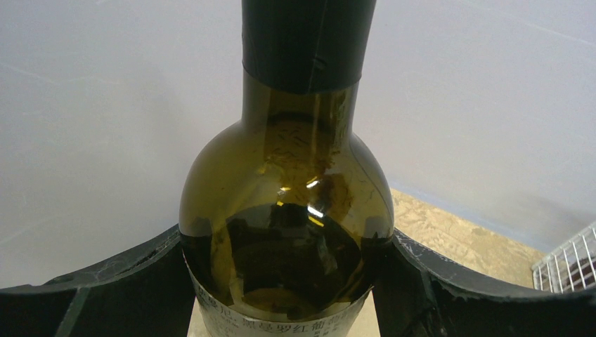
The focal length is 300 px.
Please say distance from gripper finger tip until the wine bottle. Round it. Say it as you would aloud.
Seven centimetres.
